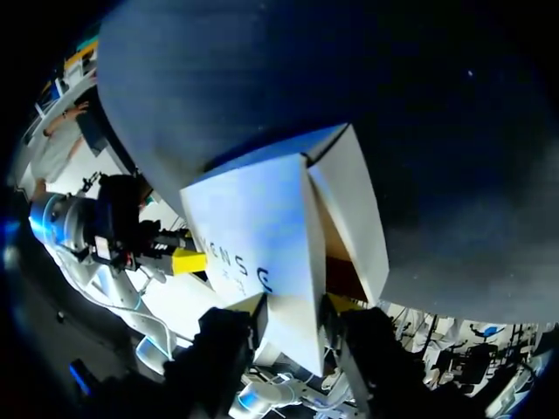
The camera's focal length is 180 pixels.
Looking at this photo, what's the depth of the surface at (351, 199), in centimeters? The depth of the surface at (351, 199) is 8.0 centimeters.
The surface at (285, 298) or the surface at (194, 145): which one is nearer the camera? Between the surface at (285, 298) and the surface at (194, 145), the one closer to the camera is the surface at (285, 298).
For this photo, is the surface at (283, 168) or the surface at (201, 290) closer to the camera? In the depth comparison of the surface at (283, 168) and the surface at (201, 290), the closer one is the surface at (283, 168).
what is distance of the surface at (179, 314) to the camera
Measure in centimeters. From the lens, the surface at (179, 314) is about 264.2 centimeters away.
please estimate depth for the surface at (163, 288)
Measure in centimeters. The surface at (163, 288) has a depth from the camera of 246.5 centimeters.
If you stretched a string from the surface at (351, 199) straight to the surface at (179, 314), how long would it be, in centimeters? In the real scene, the surface at (351, 199) and the surface at (179, 314) are separated by 374.9 centimeters, point to point.
